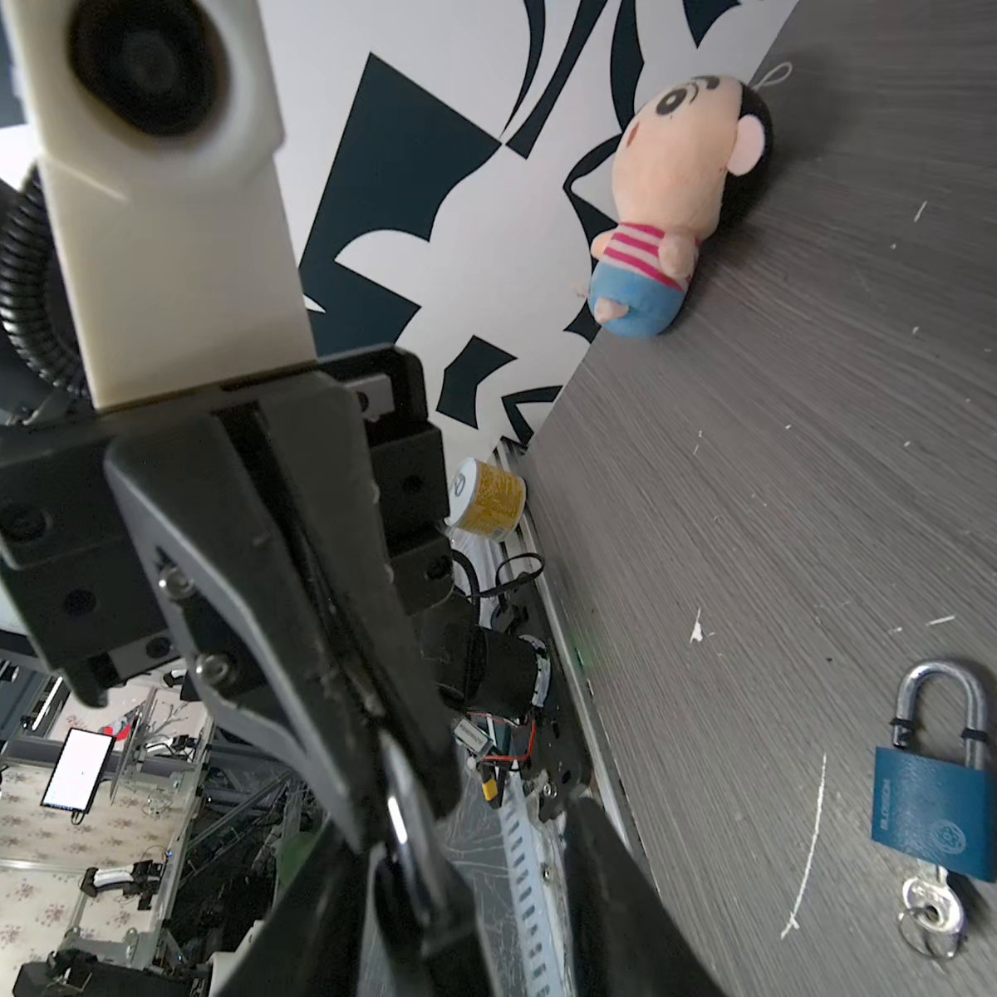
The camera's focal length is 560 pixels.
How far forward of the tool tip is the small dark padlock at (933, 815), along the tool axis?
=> about 72 millimeters
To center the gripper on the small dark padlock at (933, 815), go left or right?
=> right
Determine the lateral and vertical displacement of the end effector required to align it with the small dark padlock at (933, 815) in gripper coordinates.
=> 175 millimeters right / 102 millimeters down
